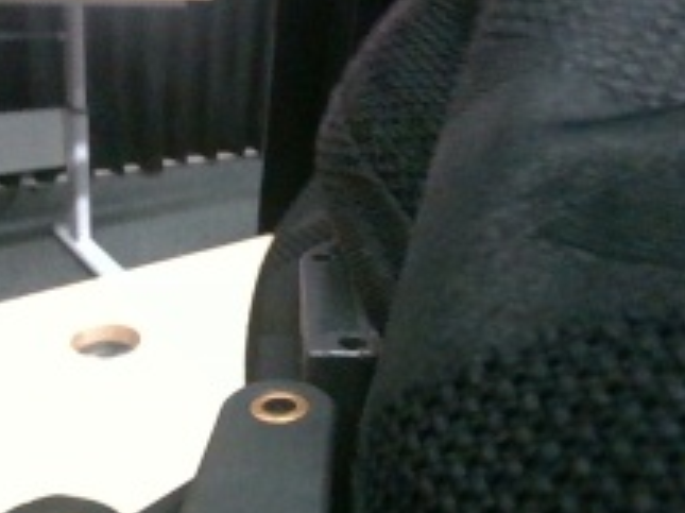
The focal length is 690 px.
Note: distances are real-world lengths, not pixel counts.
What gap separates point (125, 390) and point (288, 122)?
1.167m

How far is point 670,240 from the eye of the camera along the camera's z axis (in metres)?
0.066

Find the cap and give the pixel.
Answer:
(654,288)

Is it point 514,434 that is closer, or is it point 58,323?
point 514,434

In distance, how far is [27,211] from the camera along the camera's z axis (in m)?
2.117

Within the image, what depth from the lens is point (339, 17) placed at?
4.584 feet

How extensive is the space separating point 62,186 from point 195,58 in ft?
2.130

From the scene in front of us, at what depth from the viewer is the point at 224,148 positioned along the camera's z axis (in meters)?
2.694

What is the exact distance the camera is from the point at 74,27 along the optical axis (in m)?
1.623

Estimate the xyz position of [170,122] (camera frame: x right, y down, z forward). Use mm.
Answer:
(-627, -483, 2484)

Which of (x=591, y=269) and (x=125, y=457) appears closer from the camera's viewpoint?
(x=591, y=269)

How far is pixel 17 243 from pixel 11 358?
1623mm

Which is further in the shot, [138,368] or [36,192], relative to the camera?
[36,192]

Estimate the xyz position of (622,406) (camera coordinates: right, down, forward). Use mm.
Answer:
(24, 13, 60)

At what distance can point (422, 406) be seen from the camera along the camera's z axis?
0.228 ft

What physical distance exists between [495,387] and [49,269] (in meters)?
1.926

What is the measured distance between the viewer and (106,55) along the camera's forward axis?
2.219 m

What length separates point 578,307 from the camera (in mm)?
66
